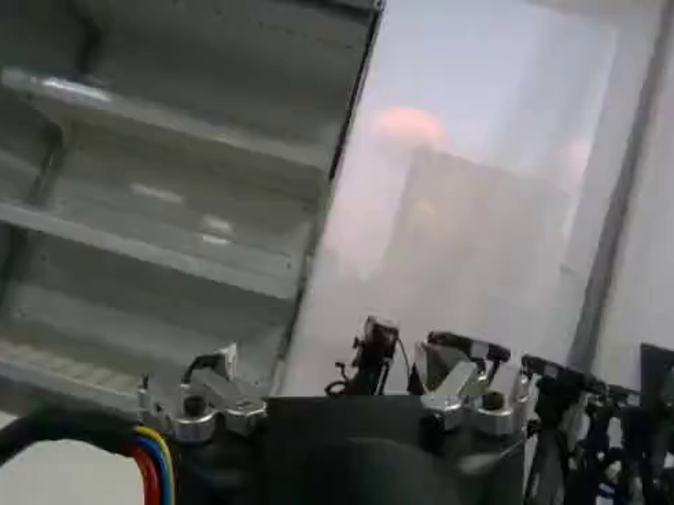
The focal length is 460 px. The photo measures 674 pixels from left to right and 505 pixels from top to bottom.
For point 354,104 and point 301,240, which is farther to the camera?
point 301,240

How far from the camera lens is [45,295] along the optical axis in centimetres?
142.5

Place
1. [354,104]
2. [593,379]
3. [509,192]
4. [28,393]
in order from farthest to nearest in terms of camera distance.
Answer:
[509,192], [28,393], [593,379], [354,104]

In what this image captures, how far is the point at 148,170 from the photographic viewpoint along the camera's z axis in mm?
1486

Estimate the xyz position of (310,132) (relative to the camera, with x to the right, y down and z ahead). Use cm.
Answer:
(-9.0, -40.5, 154.5)

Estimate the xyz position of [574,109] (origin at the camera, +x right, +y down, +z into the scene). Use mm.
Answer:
(926, -559, 1814)

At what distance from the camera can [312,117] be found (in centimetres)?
154.8

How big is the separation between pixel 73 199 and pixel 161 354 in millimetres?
591

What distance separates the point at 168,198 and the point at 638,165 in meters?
1.755

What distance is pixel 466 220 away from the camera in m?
1.753

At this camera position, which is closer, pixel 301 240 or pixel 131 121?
pixel 131 121

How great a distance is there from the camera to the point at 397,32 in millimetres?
1781

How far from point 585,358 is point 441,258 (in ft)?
2.181

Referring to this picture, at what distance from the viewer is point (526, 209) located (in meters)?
1.776

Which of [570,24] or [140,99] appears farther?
[570,24]

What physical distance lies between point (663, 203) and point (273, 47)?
1587 millimetres

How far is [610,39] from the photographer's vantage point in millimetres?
1845

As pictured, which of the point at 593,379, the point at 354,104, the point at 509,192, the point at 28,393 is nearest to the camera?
the point at 354,104

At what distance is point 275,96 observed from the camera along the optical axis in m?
1.544

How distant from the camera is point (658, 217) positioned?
1.808 meters

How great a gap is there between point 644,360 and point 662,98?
1.028m

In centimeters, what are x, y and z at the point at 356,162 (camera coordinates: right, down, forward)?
(7.0, -33.7, 172.2)

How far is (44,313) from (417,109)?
59.04 inches
